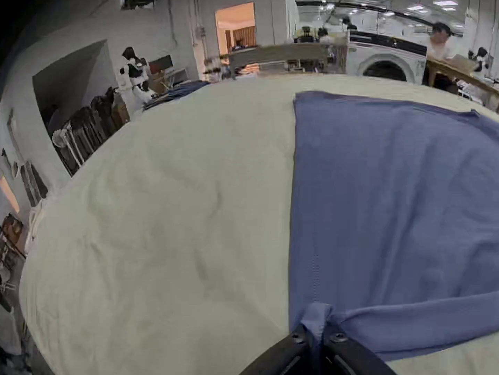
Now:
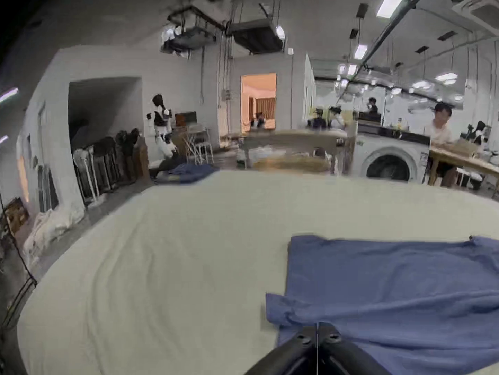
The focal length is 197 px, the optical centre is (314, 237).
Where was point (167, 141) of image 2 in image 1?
[145, 89]
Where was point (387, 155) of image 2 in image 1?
[381, 62]
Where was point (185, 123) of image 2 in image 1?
[160, 69]
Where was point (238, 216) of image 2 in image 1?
[236, 97]
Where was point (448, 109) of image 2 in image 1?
[447, 30]
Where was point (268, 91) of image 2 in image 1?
[246, 22]
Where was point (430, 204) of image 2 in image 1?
[429, 95]
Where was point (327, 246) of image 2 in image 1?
[332, 99]
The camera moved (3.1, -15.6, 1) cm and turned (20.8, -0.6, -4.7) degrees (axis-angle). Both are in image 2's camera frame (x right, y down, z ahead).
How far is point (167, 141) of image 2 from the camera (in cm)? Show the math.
Match in image 1: (145, 89)
Lens distortion: too large to triangulate
Depth by eye ≈ 254.8 cm
